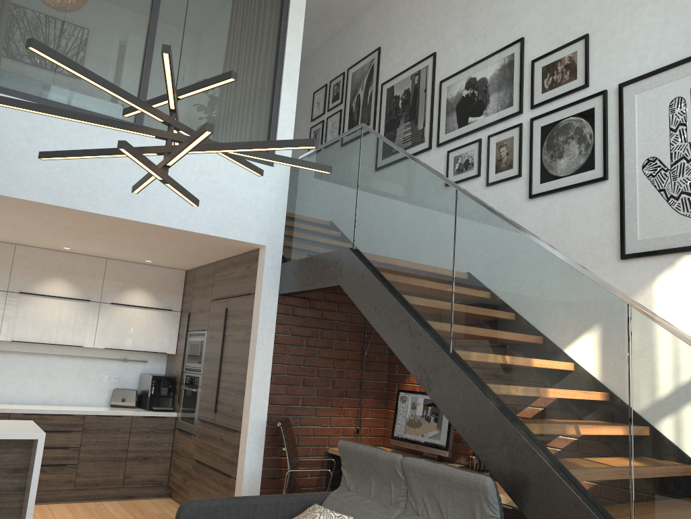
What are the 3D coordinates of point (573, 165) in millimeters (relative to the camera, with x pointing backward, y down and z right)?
(-4201, -661, 1599)

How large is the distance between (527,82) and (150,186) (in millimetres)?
3051

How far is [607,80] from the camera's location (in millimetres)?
4093

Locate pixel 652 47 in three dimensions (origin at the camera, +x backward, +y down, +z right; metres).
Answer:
(-3.84, -1.36, 1.97)

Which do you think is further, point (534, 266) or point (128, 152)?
point (534, 266)

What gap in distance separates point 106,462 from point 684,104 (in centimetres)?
574

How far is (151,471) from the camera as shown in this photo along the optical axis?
6.10 m

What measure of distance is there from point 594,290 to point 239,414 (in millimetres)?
3289

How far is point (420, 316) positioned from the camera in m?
3.56

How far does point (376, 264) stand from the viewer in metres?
4.02

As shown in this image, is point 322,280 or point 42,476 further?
point 42,476

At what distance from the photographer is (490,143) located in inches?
194

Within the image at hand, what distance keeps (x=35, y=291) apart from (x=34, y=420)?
1.25 m

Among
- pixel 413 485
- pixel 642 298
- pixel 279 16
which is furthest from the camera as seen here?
pixel 279 16

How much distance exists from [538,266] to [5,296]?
5.14 m

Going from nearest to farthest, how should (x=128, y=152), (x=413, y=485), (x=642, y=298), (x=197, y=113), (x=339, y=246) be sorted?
(x=128, y=152) < (x=413, y=485) < (x=642, y=298) < (x=339, y=246) < (x=197, y=113)

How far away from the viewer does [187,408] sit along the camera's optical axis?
23.1 feet

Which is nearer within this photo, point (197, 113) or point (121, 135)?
point (121, 135)

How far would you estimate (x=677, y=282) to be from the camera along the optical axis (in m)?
3.47

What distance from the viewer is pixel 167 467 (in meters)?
6.19

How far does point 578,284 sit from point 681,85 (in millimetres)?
1800

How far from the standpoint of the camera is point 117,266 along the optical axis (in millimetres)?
6404

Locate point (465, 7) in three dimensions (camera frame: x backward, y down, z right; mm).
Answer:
(-5511, -2321, 1109)
